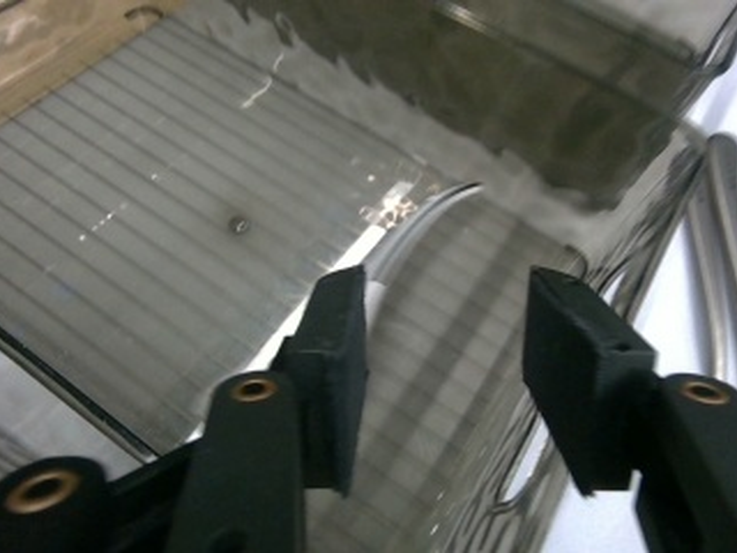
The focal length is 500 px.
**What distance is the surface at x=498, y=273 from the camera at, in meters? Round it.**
Somewhere near 0.20 m.

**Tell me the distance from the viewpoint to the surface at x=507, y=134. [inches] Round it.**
8 in from the camera.

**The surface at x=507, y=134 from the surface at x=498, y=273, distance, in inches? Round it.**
About 2 in.

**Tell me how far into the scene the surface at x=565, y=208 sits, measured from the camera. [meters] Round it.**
Around 0.22 m.

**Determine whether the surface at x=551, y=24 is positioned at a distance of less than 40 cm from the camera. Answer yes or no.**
Yes

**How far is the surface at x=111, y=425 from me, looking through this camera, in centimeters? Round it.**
It's roughly 17 cm from the lens.

